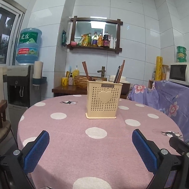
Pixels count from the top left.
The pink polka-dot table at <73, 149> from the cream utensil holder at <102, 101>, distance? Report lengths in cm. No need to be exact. Roughly 23 cm
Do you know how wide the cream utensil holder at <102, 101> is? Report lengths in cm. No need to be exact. Roughly 13 cm
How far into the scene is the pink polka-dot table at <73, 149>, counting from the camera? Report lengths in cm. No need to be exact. Roughly 24 cm
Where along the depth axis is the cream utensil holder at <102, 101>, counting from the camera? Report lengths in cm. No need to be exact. Roughly 41 cm
